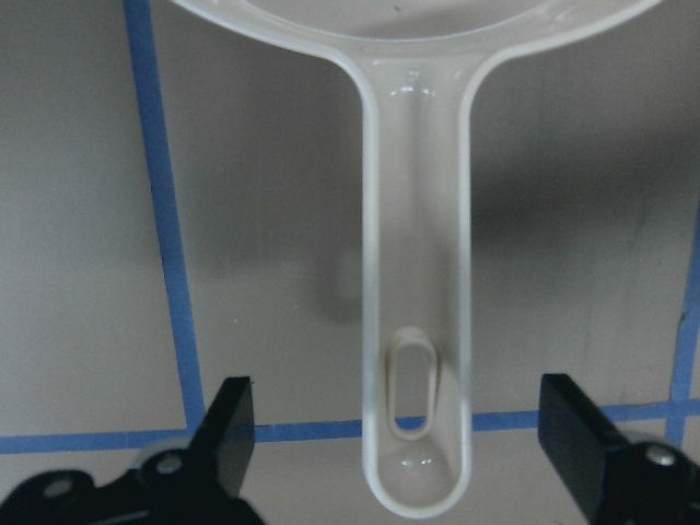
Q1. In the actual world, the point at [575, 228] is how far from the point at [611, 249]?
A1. 2.0cm

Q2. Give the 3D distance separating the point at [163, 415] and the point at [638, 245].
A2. 23.5cm

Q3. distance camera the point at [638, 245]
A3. 23.0cm

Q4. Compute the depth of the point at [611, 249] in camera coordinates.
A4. 23.1cm

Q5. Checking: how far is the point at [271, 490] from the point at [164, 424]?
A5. 6.3cm

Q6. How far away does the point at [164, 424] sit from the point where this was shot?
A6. 24.7cm

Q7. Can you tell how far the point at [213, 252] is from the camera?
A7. 22.5cm

